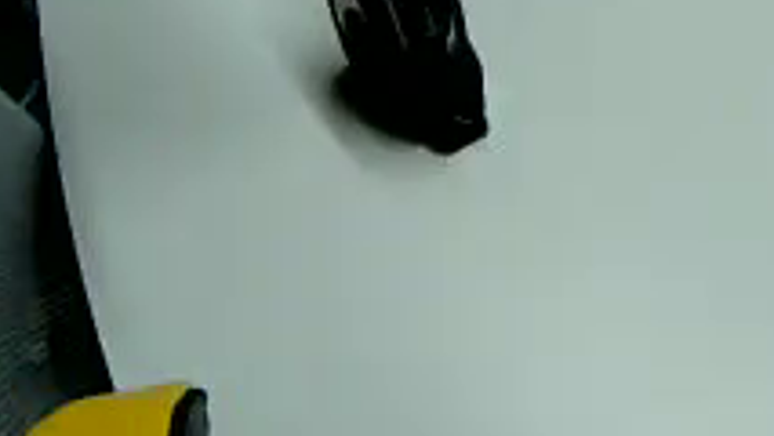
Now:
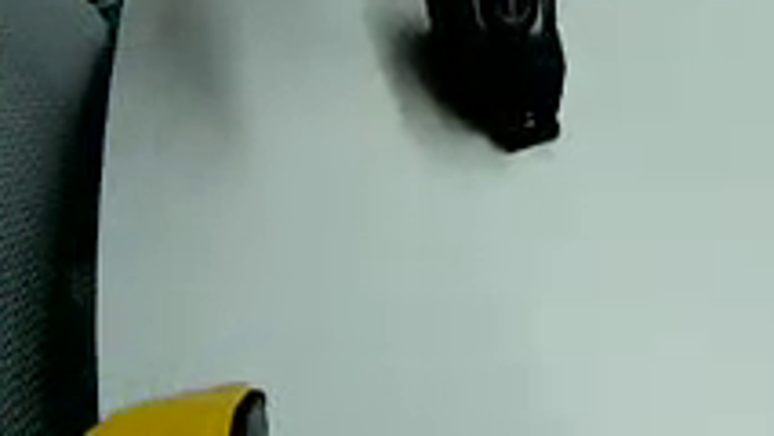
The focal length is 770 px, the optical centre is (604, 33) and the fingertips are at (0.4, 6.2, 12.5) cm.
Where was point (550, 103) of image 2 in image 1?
[476, 106]
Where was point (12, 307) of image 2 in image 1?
[9, 386]
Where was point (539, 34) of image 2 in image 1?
[454, 47]
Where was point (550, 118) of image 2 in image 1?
[479, 119]
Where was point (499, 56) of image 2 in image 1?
[421, 72]
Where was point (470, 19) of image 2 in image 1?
[393, 42]
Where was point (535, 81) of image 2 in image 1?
[459, 89]
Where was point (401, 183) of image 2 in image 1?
[348, 201]
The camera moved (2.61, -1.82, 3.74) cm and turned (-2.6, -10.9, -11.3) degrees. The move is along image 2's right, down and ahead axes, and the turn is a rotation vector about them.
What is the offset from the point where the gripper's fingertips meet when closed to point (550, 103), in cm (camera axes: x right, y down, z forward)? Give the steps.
In image 1: (476, 106)
Lens distortion: small
Without the rotation = (476, 106) rotated by (2.6, 10.9, 11.3) degrees = (615, 58)
Parallax in x = 615 - 550 = 65 px
Pixels from centre = 615 - 604 = 11 px
Depth = (focal length * move right - pixels from centre * move ahead) / parallax = (770 * 2.61 - 11 * 3.74) / 65 = (2009.7 - 41.14) / 65 = 1968.56 / 65 = 30.3 cm
Right of the camera = (x - centre x) * depth / focal length = (550 - 604) * 30.3 / 770 = -2.1 cm
Down from the camera = (y - centre y) * depth / focal length = (103 - 33) * 30.3 / 770 = 2.8 cm
Offset = (right, down, depth) - fingertips = (-2.1, 2.8, 30.3) - (0.4, 6.2, 12.5) = (-2.5, -3.4, 17.8) cm
Between the fingers? no
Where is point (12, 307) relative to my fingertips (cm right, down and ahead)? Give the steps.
In image 1: (9, 386)
Lens distortion: noticeable, but triangulation still works here
Without the rotation = (9, 386) rotated by (2.6, 10.9, 11.3) degrees = (177, 213)
Parallax in x = 177 - 12 = 165 px
Pixels from centre = 177 - 604 = -427 px
Depth = (focal length * move right - pixels from centre * move ahead) / parallax = (770 * 2.61 - (-427) * 3.74) / 165 = (2009.7 - (-1596.98)) / 165 = 3606.68 / 165 = 21.9 cm
Right of the camera ~ -23.0 cm
Down from the camera ~ 10.6 cm
Offset = (right, down, depth) - fingertips = (-23.0, 10.6, 21.9) - (0.4, 6.2, 12.5) = (-23.4, 4.4, 9.4) cm
Between the fingers? no
